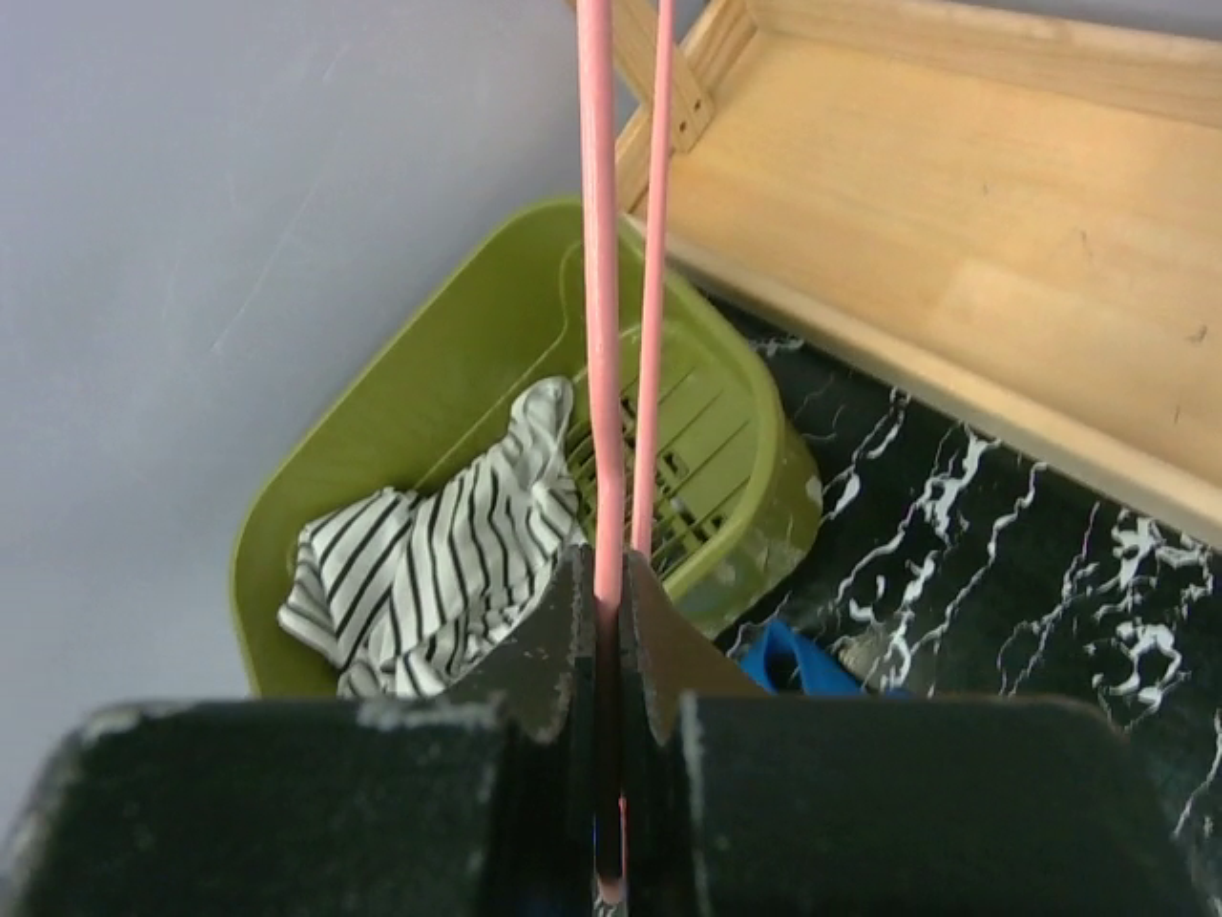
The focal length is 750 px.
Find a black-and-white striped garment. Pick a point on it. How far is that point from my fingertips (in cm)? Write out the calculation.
Where the fingertips would meet: pixel (609, 564), depth ≈ 14.9 cm
Black-and-white striped garment: pixel (413, 583), depth ≈ 53.1 cm
Forward = object depth - fingertip depth = 53.1 - 14.9 = 38.2 cm
Right of the fingertips ≈ -14.4 cm
Down from the fingertips ≈ 6.4 cm
Distance = √(forward² + right² + down²) = √(38.2² + (-14.4)² + 6.4²) = 41.3 cm
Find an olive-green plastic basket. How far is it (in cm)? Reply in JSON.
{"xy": [493, 329], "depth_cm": 54.8}
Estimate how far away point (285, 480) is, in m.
0.547
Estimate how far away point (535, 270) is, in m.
0.523
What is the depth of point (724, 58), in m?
0.631
